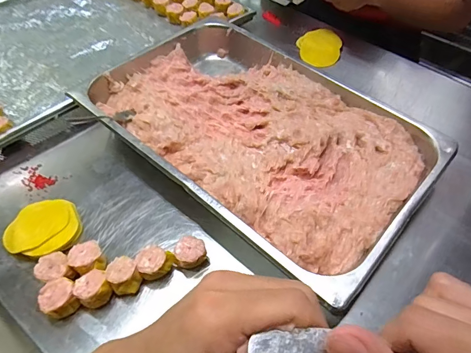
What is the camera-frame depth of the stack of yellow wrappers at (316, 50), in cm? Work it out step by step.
Edges: (295, 45), (342, 45)
True size across the line of sight ≈ 10.1 cm
Size in the image = 342 - 295 = 47 px
Focal length ≈ 360 px
Distance from the camera = focal length · true size / size in the image = 360 · 10.1 / 47 = 77.4 cm
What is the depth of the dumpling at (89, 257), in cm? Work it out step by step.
Edges: (68, 265), (104, 255)
True size across the line of sight ≈ 4.6 cm
Size in the image = √((104 - 68)² + (265 - 255)²) = 37 px
Distance from the camera = focal length · true size / size in the image = 360 · 4.6 / 37 = 44.8 cm
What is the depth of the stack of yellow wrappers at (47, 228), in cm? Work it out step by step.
Edges: (2, 242), (80, 218)
True size across the line of sight ≈ 10.9 cm
Size in the image = √((80 - 2)² + (242 - 218)²) = 82 px
Distance from the camera = focal length · true size / size in the image = 360 · 10.9 / 82 = 47.9 cm
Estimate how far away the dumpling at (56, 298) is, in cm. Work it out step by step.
Edges: (39, 309), (76, 298)
True size across the line of sight ≈ 4.5 cm
Size in the image = √((76 - 39)² + (309 - 298)²) = 39 px
Distance from the camera = focal length · true size / size in the image = 360 · 4.5 / 39 = 41.5 cm
